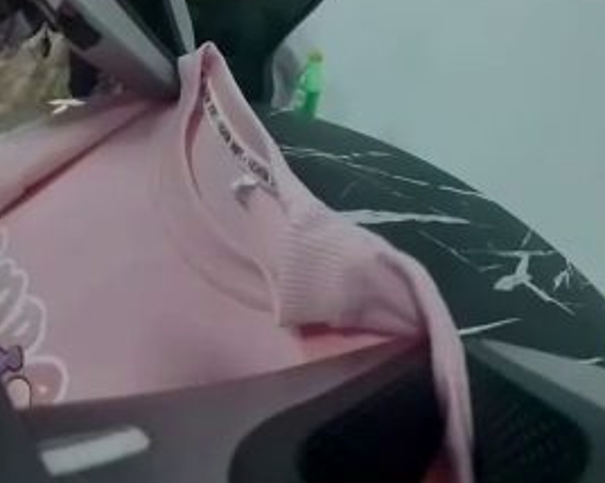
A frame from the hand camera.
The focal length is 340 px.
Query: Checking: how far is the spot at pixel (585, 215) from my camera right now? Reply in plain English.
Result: Estimated at 48.7 centimeters.
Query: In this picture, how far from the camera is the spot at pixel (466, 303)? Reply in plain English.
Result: Maybe 28.2 centimeters.
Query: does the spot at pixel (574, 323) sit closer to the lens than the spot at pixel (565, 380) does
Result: No
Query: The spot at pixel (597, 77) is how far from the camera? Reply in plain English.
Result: It's 40.1 centimeters away.
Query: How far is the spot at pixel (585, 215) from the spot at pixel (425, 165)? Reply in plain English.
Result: Straight line: 36.1 centimeters.
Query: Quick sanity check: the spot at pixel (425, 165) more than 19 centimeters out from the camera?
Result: Yes
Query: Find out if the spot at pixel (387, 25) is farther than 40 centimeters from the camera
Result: Yes
